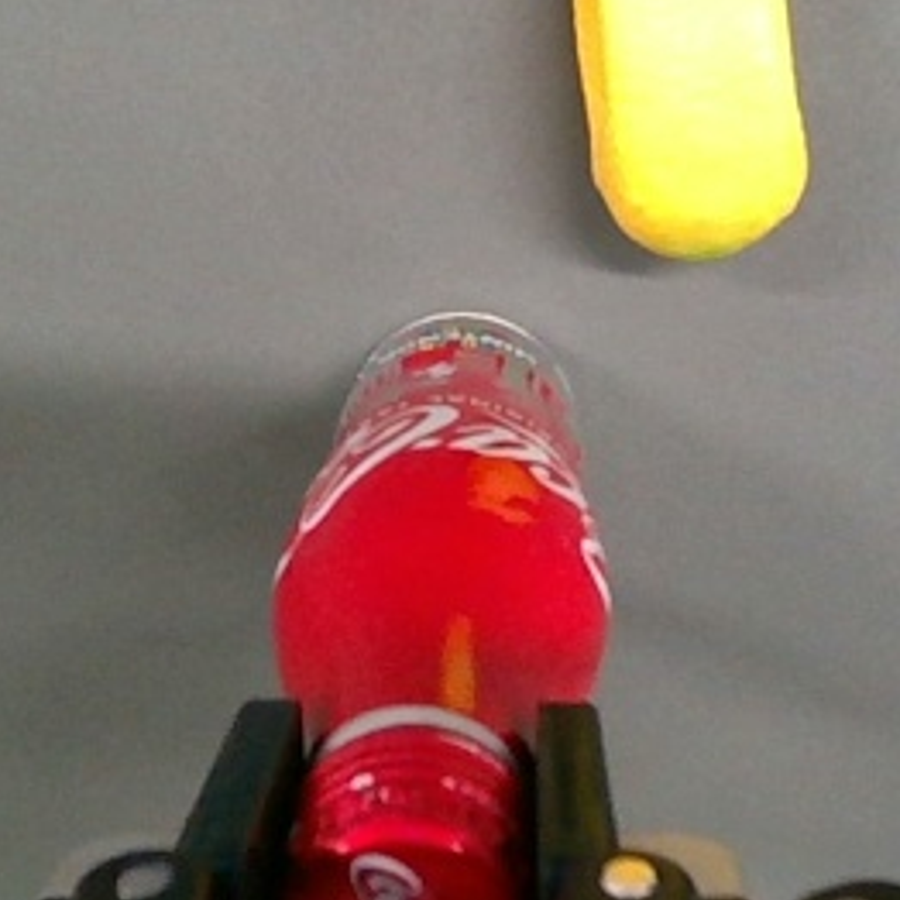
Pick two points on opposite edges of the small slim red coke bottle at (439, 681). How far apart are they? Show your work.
True span ≈ 4.2 cm
Edges: (283, 681), (592, 681)
Span in pixels = 592 - 283 = 309 px
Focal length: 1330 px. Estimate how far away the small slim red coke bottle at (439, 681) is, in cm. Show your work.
Depth = focal length * true span / span in pixels = 1330 * 4.2 / 309 = 18.1 cm
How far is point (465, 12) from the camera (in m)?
0.289
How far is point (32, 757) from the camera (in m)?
0.325
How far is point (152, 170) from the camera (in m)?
0.295
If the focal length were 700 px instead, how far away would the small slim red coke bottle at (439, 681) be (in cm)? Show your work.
Depth = focal length * true span / span in pixels = 700 * 4.2 / 309 = 9.5 cm
